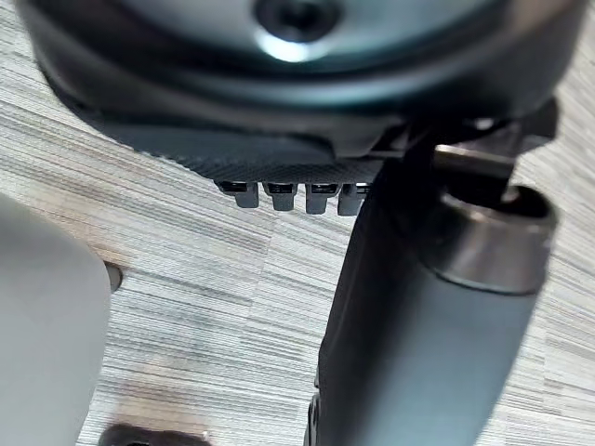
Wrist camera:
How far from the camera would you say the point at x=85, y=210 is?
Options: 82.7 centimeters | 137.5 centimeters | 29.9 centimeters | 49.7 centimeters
49.7 centimeters
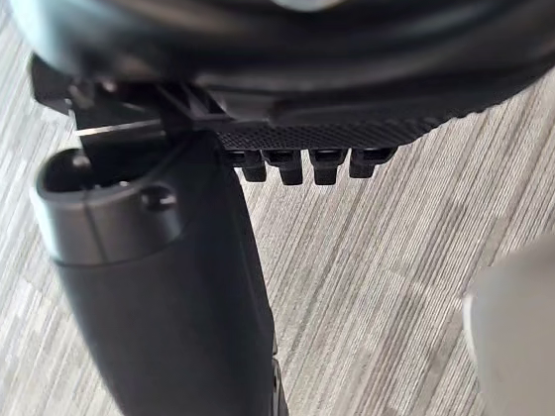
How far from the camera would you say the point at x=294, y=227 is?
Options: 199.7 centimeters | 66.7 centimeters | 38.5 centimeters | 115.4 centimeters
66.7 centimeters
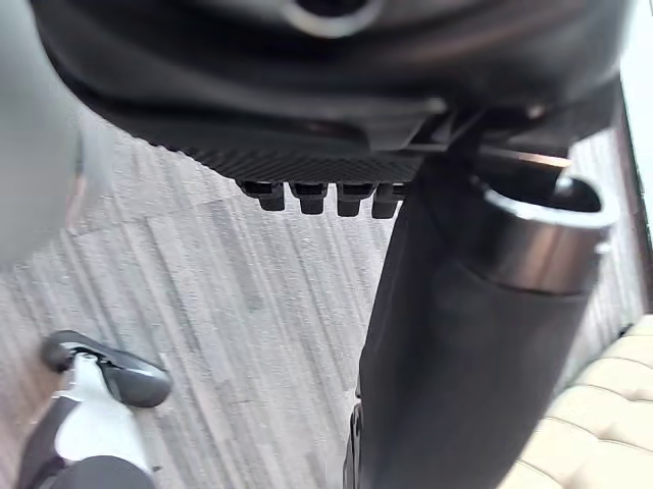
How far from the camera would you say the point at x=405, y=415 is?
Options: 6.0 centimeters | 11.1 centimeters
6.0 centimeters
